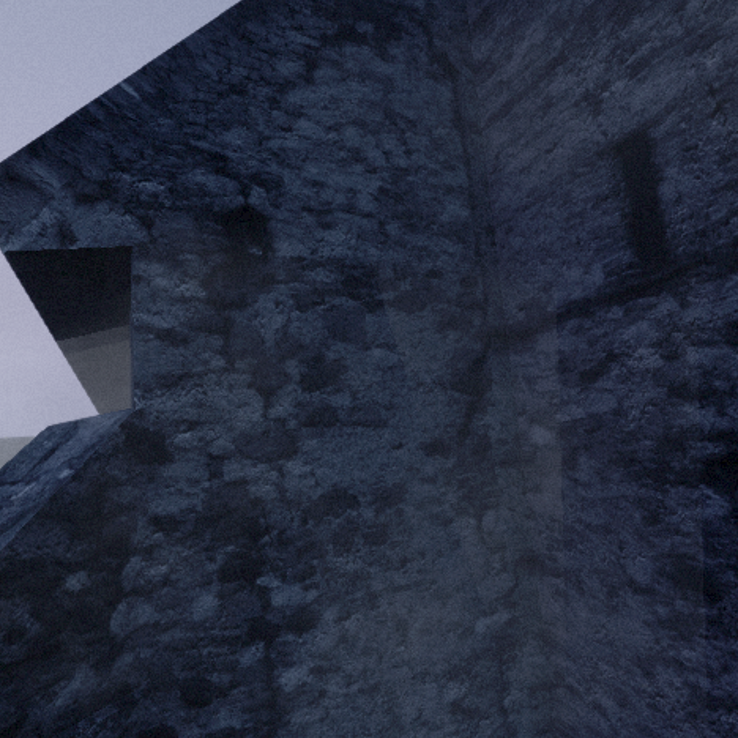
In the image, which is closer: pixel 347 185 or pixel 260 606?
pixel 260 606

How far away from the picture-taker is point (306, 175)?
314 cm

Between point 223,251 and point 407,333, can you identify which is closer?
point 223,251

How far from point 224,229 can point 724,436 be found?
8.92 feet

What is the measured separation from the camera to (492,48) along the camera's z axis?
148 inches

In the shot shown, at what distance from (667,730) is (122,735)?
264 centimetres

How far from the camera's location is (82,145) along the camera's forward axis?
2624 mm

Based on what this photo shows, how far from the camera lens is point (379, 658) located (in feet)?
9.05

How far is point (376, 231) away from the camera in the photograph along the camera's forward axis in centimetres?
329

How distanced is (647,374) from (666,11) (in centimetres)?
180

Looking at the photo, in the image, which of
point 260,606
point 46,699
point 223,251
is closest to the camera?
point 46,699

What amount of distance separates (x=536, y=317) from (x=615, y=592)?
5.65 feet

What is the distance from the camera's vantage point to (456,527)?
312 cm

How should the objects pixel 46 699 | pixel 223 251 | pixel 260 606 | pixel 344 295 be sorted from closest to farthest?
pixel 46 699 < pixel 260 606 < pixel 223 251 < pixel 344 295

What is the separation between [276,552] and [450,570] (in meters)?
1.11

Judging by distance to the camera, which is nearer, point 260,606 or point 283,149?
point 260,606

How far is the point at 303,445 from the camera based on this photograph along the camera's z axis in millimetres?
2809

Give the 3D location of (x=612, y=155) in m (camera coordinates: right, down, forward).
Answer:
(1.36, -1.18, 2.82)

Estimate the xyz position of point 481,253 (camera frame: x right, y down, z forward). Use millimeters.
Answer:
(813, -824, 3638)

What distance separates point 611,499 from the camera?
2786mm

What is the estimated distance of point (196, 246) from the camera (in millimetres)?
2768

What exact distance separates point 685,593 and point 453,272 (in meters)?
2.31

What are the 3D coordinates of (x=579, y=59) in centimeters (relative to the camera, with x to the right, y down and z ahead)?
(125, -183, 304)
